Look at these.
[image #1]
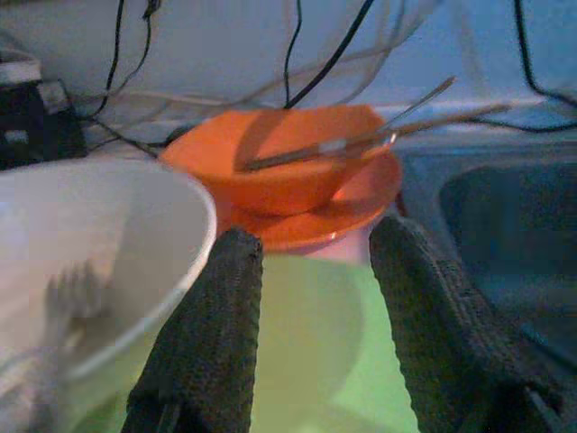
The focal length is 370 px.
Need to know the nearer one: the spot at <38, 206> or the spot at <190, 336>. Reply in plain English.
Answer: Of the spot at <38, 206> and the spot at <190, 336>, the shallower in depth is the spot at <190, 336>.
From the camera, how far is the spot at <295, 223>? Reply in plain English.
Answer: The estimated depth of the spot at <295, 223> from the camera is 0.295 meters.
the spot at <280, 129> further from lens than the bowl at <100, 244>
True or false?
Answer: true
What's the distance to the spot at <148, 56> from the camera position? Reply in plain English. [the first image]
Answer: The spot at <148, 56> has a depth from the camera of 0.467 meters.
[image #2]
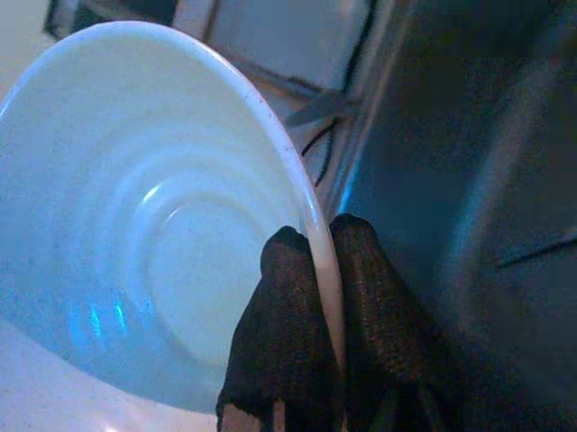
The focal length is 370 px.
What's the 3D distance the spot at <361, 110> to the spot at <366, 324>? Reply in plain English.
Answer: The distance from the spot at <361, 110> to the spot at <366, 324> is 0.396 meters.
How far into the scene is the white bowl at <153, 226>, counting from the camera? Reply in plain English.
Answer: The white bowl at <153, 226> lies at roughly 0.152 meters from the camera.
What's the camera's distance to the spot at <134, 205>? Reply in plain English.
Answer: From the lens, the spot at <134, 205> is about 0.151 meters away.
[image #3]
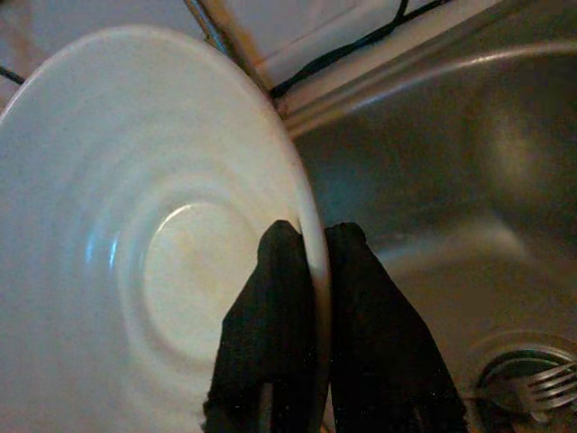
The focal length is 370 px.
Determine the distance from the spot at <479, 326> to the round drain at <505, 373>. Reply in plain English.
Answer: Between the spot at <479, 326> and the round drain at <505, 373>, the distance is 0.038 meters.
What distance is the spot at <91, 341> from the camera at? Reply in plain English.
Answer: Relative to the camera, the spot at <91, 341> sits at a depth of 0.156 meters.
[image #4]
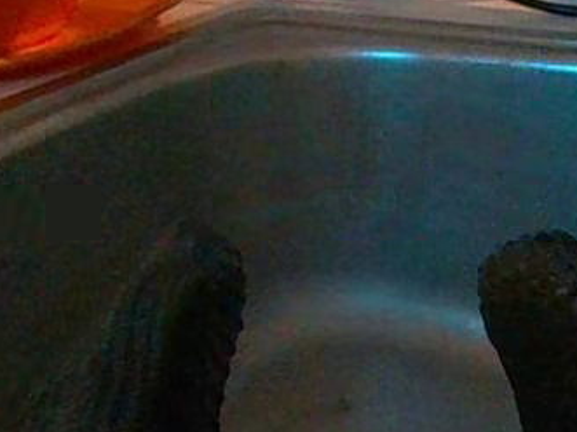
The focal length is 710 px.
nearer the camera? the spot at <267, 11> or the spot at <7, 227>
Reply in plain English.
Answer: For the spot at <267, 11> versus the spot at <7, 227>, closer to the camera is the spot at <7, 227>.
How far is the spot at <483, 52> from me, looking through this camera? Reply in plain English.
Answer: The range from the camera to the spot at <483, 52> is 0.340 meters.
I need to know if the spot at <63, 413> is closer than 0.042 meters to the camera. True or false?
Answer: false
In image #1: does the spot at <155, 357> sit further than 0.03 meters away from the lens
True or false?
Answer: true
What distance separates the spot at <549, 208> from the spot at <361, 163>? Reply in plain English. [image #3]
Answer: The distance separating the spot at <549, 208> and the spot at <361, 163> is roughly 0.146 meters.
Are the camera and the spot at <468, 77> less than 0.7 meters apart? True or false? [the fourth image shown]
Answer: true
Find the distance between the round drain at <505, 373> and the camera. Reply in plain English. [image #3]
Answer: The z-distance from the camera to the round drain at <505, 373> is 0.282 meters.
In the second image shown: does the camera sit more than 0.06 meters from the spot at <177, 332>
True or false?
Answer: true
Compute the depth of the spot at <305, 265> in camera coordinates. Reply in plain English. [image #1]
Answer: From where the picture was taken, the spot at <305, 265> is about 0.227 meters away.
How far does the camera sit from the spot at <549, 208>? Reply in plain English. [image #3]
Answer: Seen from the camera, the spot at <549, 208> lies at a depth of 0.268 meters.
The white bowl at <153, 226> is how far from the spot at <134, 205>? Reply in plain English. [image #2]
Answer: Measured point to point, the spot at <134, 205> and the white bowl at <153, 226> are 0.011 meters apart.
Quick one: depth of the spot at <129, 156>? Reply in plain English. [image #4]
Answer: The depth of the spot at <129, 156> is 0.324 meters.
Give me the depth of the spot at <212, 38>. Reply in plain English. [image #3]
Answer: The spot at <212, 38> has a depth from the camera of 0.303 meters.
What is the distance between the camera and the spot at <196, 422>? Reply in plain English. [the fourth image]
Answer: The spot at <196, 422> appears at a camera distance of 0.076 meters.
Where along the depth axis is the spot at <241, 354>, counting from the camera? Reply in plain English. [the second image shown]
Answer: The photo places the spot at <241, 354> at a depth of 0.062 meters.
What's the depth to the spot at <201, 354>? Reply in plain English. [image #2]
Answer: From the lens, the spot at <201, 354> is about 0.145 meters away.
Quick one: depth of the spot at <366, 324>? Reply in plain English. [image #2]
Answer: The camera's distance to the spot at <366, 324> comes out to 0.062 meters.
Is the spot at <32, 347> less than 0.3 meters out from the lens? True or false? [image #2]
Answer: true
